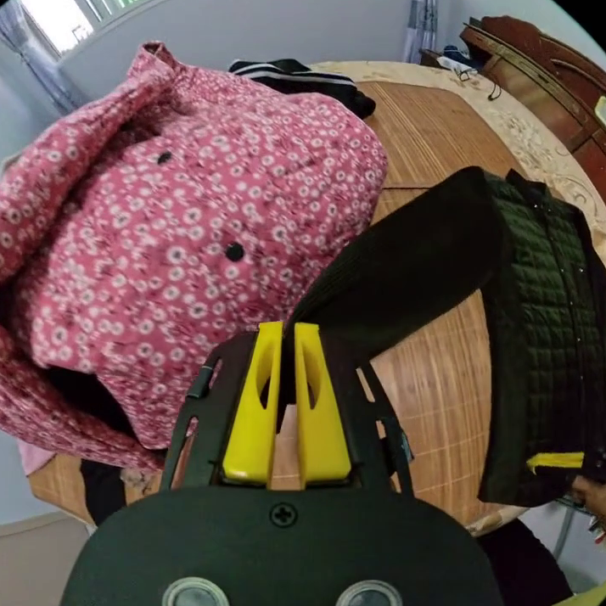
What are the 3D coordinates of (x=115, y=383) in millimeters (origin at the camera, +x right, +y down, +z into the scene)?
(-180, 73, 176)

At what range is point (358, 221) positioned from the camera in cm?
28.8

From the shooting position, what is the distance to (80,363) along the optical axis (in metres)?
0.149

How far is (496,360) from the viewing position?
0.359 meters

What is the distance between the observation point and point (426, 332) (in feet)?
1.372

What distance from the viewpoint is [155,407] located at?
0.712 feet

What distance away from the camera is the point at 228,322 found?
224mm

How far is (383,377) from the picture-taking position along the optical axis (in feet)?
1.305

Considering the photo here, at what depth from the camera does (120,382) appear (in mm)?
179

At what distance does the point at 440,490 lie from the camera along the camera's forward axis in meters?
0.307
